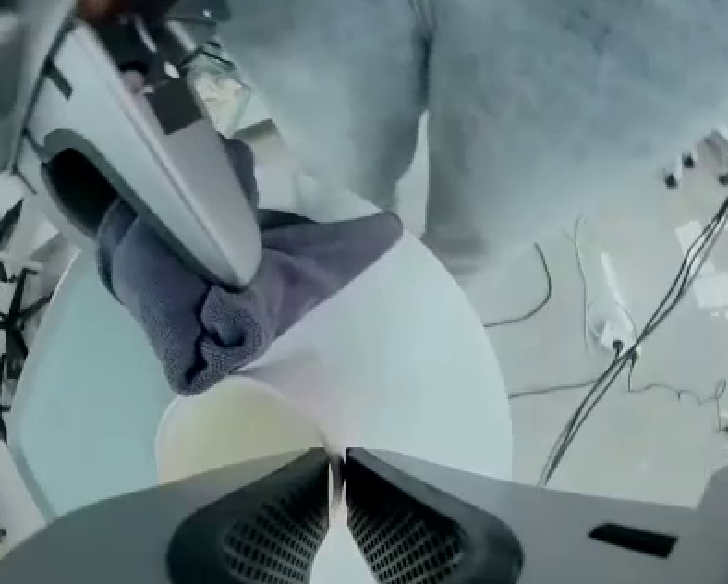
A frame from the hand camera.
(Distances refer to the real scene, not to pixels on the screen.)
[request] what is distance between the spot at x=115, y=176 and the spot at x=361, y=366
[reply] 6.2 inches
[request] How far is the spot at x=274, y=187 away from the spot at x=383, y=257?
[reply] 3.9 inches
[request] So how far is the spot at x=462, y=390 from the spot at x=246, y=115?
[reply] 41.4 inches
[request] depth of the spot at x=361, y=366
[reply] 6.9 inches
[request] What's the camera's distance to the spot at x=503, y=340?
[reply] 32.9 inches
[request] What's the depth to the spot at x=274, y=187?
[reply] 7.9 inches
